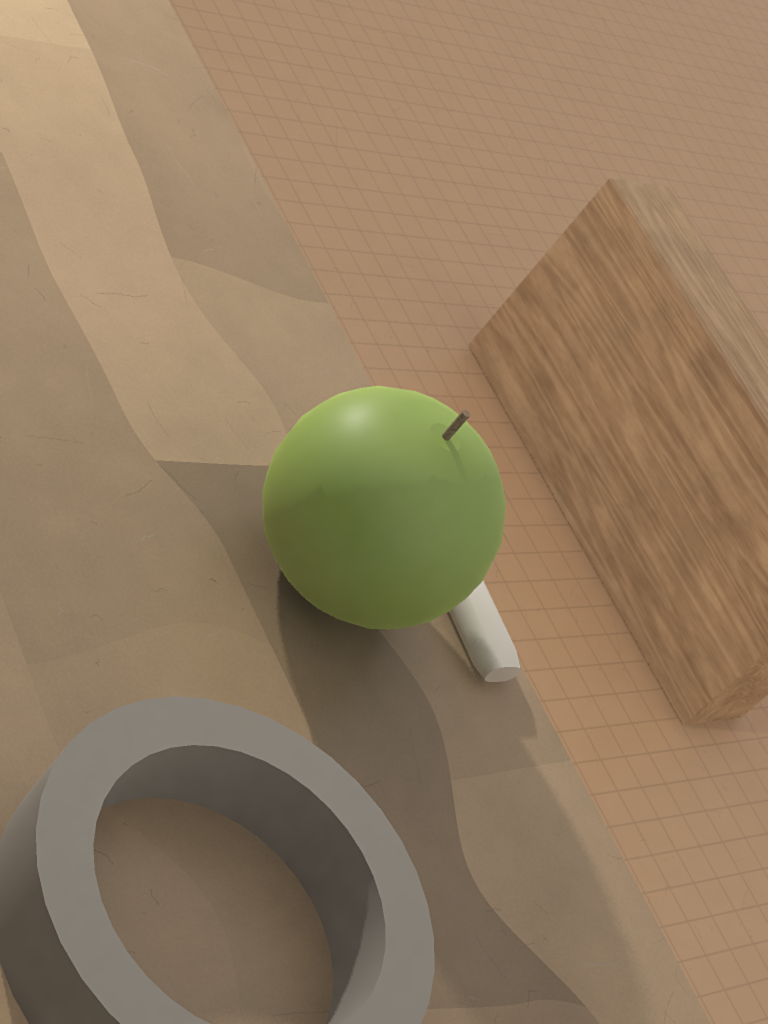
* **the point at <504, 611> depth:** 6.7 ft.
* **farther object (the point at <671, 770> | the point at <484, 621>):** The point at <671, 770>.
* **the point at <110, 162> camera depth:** 2.1 ft.
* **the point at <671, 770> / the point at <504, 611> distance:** 0.8 ft.
